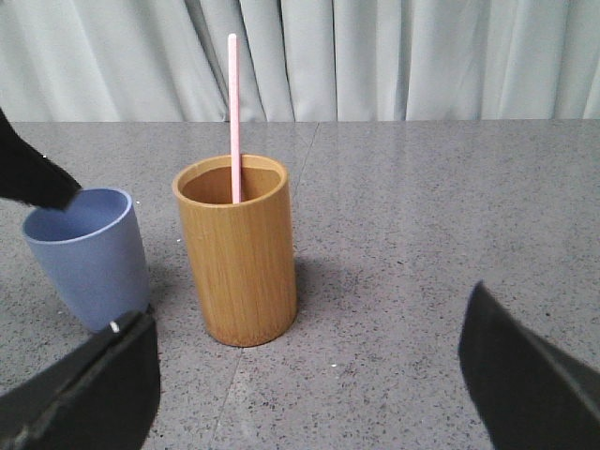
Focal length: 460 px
Prompt: If a plan requires the blue cup to be right of the gripper in the camera view, is that requirement met?
[A] yes [B] no
Response: B

Prompt: With the camera turning rightward, would whatever is at the centre of the current view leave the shot later or earlier than the blue cup?
[A] earlier [B] later
Response: B

